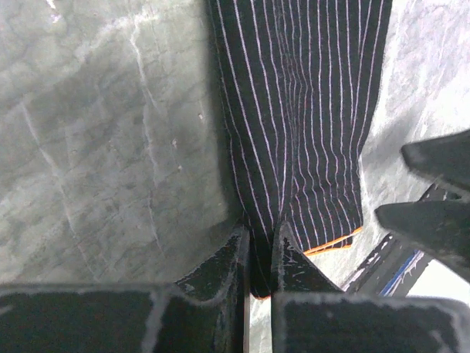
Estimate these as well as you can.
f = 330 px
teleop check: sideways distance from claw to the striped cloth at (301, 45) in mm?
right by 15
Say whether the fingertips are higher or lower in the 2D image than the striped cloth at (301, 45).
lower
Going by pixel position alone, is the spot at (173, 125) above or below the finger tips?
above
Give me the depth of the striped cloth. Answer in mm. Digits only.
139
